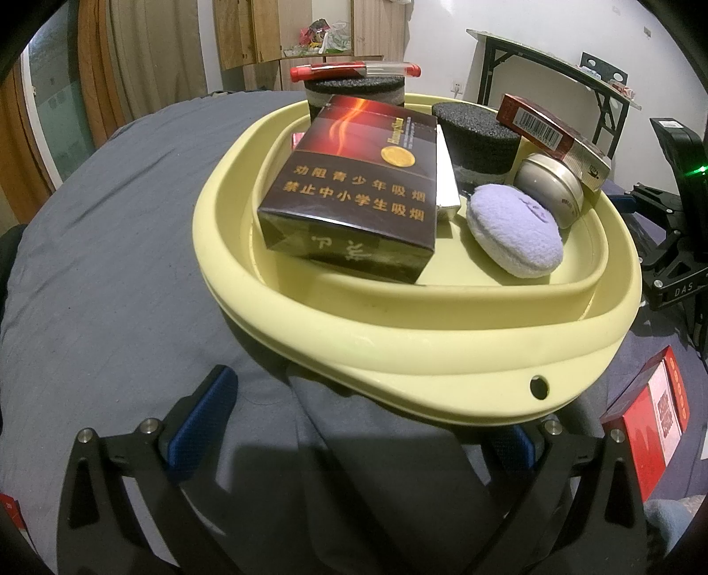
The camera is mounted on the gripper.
Query: Give an estimate of the distance between pixel column 398, row 78 and pixel column 219, row 248. (Unit: mm) Roughly is fine. Tell me briefly.
Result: Around 134 millimeters, point to point.
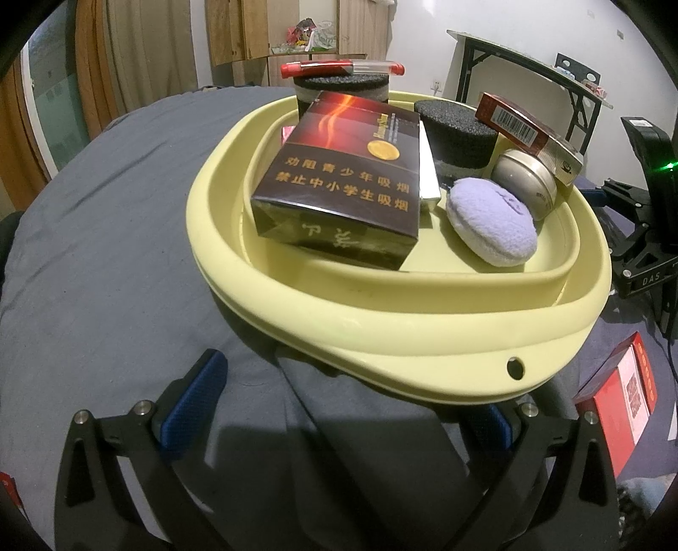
Query: Give an estimate of the distance between pixel column 209, row 425 and pixel column 147, row 182. (Unit: mm) Roughly is fine. Tell me briefly.
Result: Around 209 millimeters, point to point.
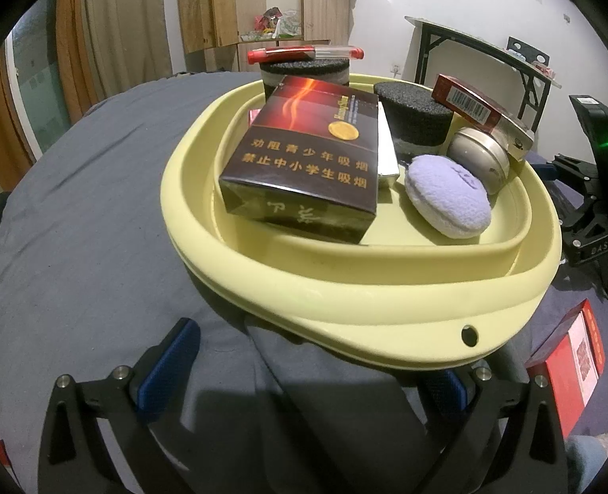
Query: Give an estimate of the distance between pixel column 426, row 312 and pixel column 317, row 407. (Unit: mm) Roughly is fine. Tell me briefly.
Result: Around 50 millimeters, point to point.
